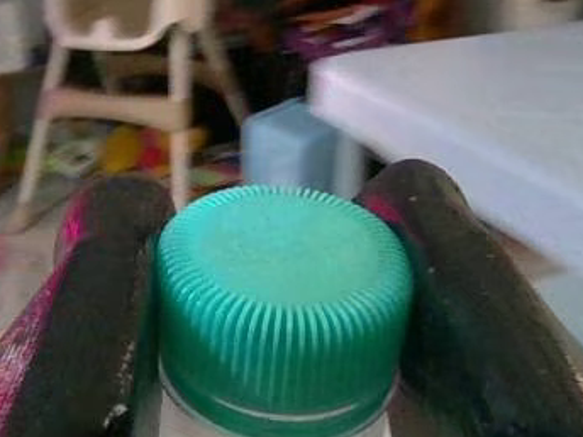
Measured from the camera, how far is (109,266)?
73 mm

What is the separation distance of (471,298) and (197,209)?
0.035 m

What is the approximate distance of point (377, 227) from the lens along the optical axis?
8.6 cm

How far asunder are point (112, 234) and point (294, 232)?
0.84 inches

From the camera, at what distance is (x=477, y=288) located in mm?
74

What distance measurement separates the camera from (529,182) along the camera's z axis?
0.414 metres

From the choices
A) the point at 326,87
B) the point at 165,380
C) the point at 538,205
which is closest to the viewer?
the point at 165,380

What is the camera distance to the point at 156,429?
7.5 centimetres

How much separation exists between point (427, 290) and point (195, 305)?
0.082ft

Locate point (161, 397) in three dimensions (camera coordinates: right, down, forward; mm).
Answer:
(-15, 20, 78)

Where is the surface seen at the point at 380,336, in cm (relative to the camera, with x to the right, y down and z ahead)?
(0.9, 1.2, 7.4)

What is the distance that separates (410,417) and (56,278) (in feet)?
0.137

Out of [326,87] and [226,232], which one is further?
[326,87]

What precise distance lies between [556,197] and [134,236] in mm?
358

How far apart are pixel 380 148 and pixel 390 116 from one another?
2.7 centimetres

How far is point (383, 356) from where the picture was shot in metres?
0.076

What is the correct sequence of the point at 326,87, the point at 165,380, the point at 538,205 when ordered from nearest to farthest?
1. the point at 165,380
2. the point at 538,205
3. the point at 326,87

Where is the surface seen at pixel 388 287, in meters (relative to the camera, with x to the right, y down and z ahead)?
(0.010, 0.007, 0.077)

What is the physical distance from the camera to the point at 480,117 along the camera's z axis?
19.80 inches

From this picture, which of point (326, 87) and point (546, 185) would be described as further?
point (326, 87)

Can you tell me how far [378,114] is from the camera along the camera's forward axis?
21.19 inches

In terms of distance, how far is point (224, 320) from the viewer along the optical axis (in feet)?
0.234

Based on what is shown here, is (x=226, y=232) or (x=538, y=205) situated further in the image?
(x=538, y=205)
